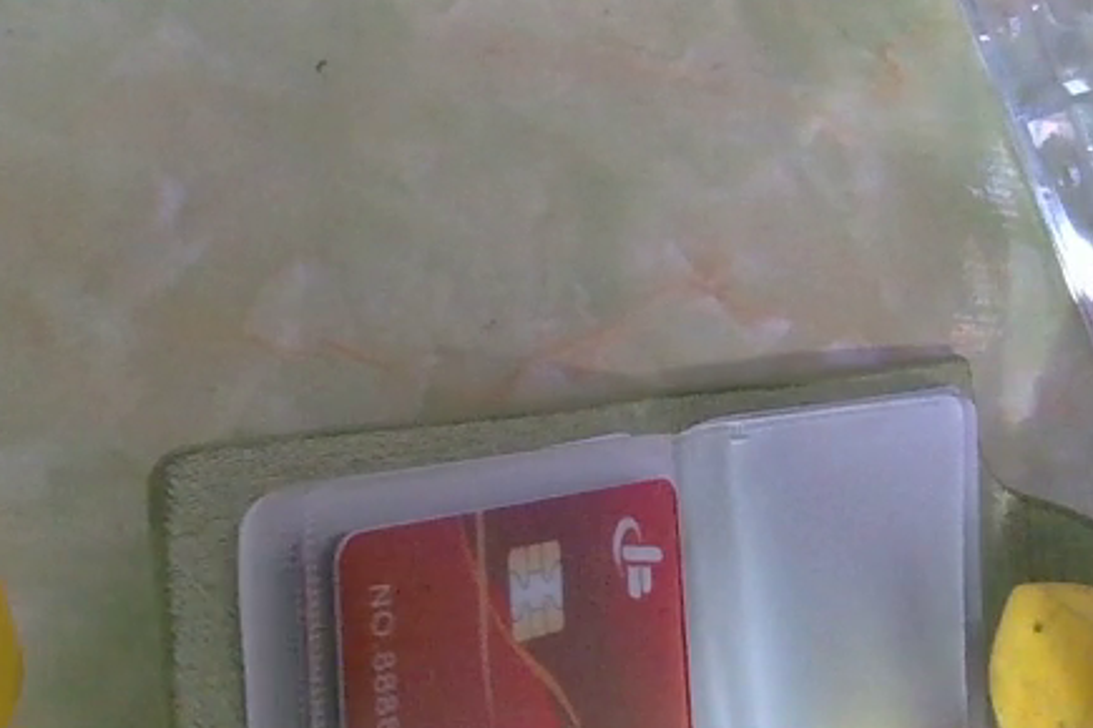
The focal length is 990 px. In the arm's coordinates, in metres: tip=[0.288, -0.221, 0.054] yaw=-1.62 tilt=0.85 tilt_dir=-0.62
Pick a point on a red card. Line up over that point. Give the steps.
Red card: pixel (516, 696)
Where the gripper would land: (406, 549)
Offset right in the picture ≈ 0.017 m
Offset up in the picture ≈ -0.019 m
Picture right, in the arm's axes = (cos(yaw), sin(yaw)) = (cos(-1.62), sin(-1.62)) = (-0.049, -0.999)
Picture up, in the arm's axes = (-sin(yaw), cos(yaw)) = (0.999, -0.049)
Move = offset right · picture right + offset up · picture up = 0.017 · (-0.049, -0.999) + (-0.019) · (0.999, -0.049) = (-0.020, -0.016) m
New position = tip + move = (0.288, -0.221) + (-0.020, -0.016) = (0.268, -0.237) m
Length of the move = √((-0.020)² + (-0.016)²) = 0.026 m
Lined up before the move (within 0.02 m)? 0.026 ≥ 0.02, so no
